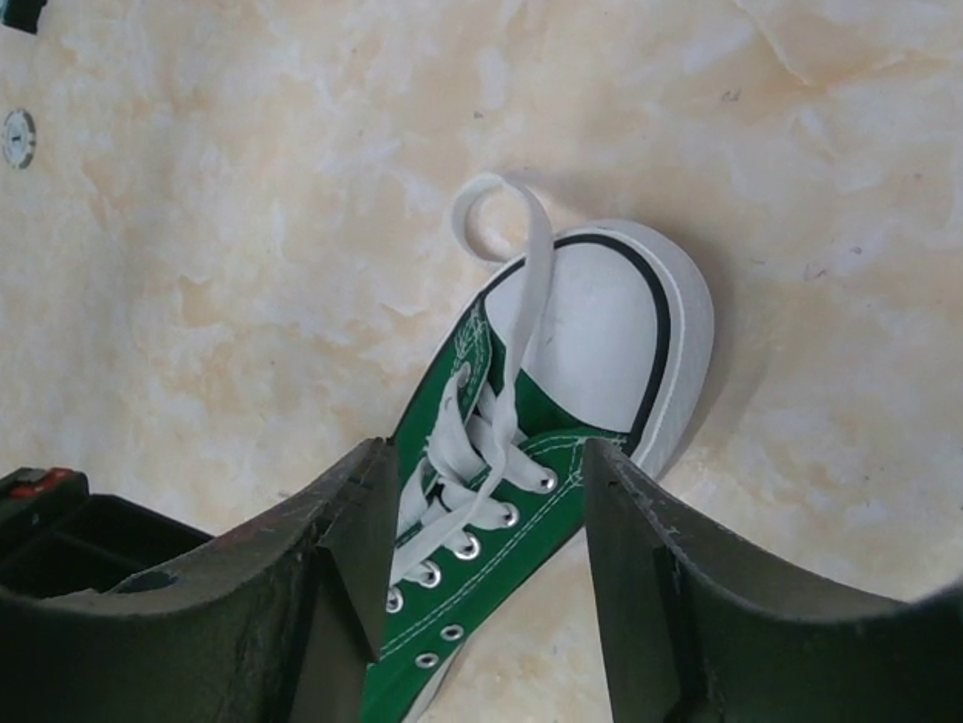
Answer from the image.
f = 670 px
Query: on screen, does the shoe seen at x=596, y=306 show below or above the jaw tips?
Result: above
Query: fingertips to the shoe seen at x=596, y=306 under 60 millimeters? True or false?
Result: false
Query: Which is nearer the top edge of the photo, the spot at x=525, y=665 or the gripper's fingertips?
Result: the gripper's fingertips
